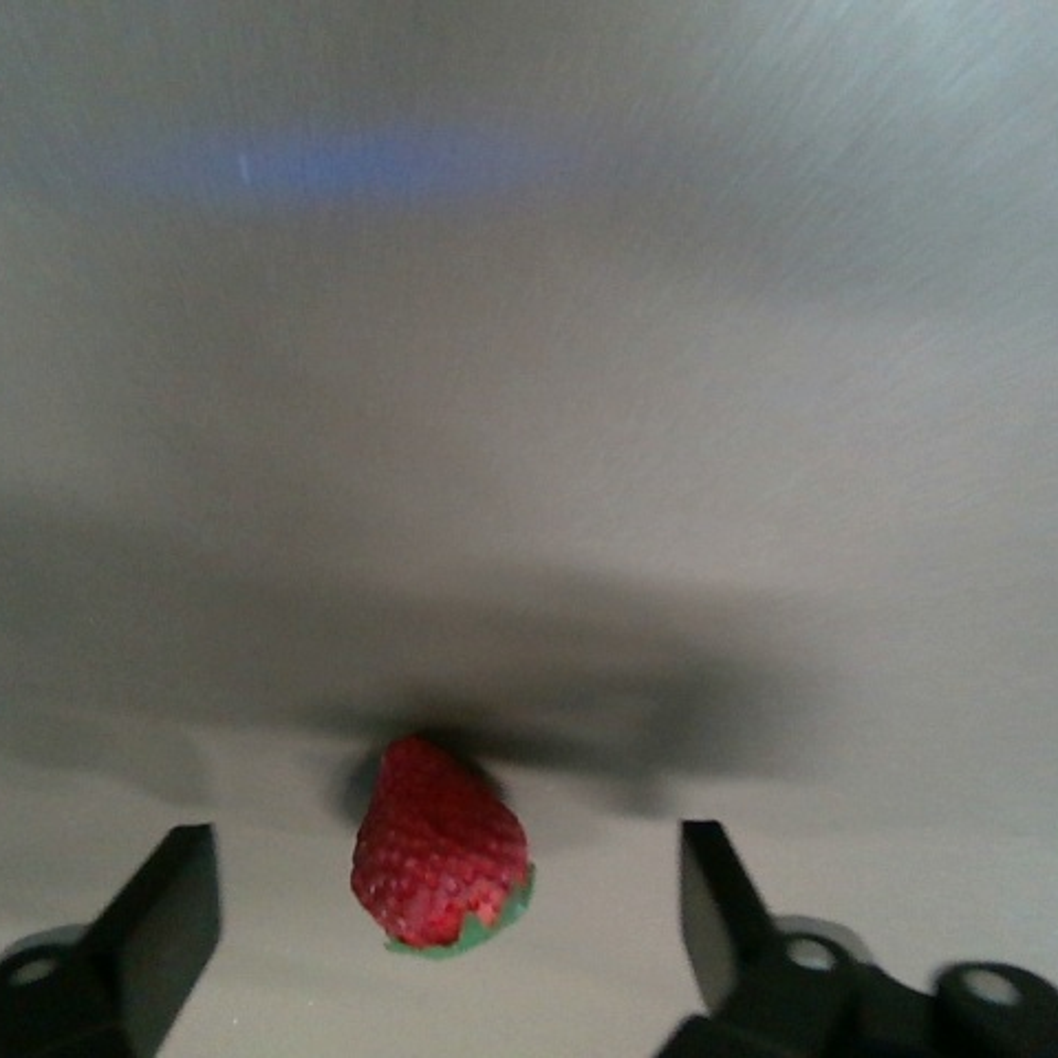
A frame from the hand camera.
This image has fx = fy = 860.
(1) What's the grasp width for the end strawberry at (x=439, y=849), in centimetres?
Solution: Approximately 3.1 centimeters
